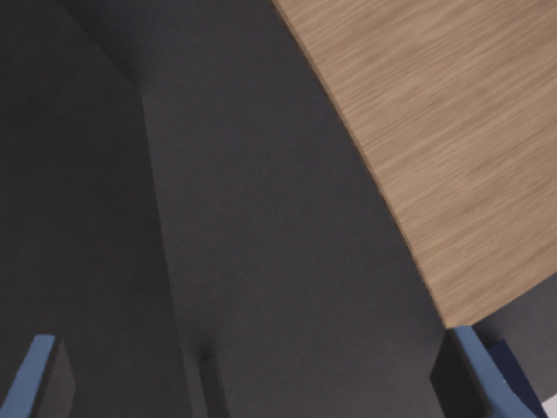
Of the point at (x=504, y=274) and the point at (x=323, y=201), which lies nearer to the camera?

Going with the point at (x=504, y=274).

What distance is the point at (x=167, y=112) from the camera at? No need to be exact.

Depth: 44 inches.

How far back from the lens is the point at (x=525, y=88)? No need to be exact.

Approximately 11 inches.

What's the spatial distance between the point at (x=28, y=341) and the point at (x=167, y=112)? No need to be exact.

It comes to 32 inches.

Can you tell if the point at (x=28, y=341) is more than 8.5 inches away from the camera? Answer yes or no.

Yes

Looking at this photo, what's the depth of the point at (x=247, y=143)? No need to be exact.

It's 49 inches away.

